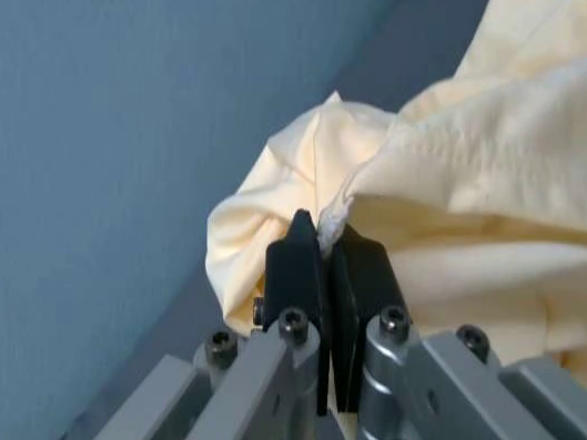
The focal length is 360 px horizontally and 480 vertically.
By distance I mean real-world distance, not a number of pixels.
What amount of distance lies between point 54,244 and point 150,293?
123mm

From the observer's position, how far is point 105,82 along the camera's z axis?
1.366 feet

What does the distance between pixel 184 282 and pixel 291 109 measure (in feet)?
0.790

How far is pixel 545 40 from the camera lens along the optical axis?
24.4 cm

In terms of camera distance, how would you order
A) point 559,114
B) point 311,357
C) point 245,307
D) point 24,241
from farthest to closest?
point 24,241 → point 245,307 → point 559,114 → point 311,357

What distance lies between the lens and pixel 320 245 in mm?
123

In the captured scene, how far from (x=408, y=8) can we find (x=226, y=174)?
30.2cm

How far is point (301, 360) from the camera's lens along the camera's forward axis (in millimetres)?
86

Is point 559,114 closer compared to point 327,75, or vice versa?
point 559,114

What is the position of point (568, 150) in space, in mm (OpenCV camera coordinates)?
(92, -17, 123)

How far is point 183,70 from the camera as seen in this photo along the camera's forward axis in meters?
0.454

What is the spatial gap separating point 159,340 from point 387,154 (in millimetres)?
373

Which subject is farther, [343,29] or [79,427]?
[343,29]

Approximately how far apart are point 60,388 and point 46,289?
10.5 centimetres

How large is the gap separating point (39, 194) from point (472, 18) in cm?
49.3

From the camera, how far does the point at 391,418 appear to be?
92mm

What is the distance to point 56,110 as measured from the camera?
39.8 cm

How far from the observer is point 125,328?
0.479 metres

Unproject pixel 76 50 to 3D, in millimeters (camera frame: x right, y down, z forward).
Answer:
(-243, -142, 398)

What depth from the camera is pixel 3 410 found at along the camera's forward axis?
1.405 ft

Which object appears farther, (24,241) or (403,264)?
(24,241)

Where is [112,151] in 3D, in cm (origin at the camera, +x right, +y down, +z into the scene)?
(-22.0, -6.3, 43.3)

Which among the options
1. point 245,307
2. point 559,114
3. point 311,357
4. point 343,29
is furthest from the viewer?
point 343,29
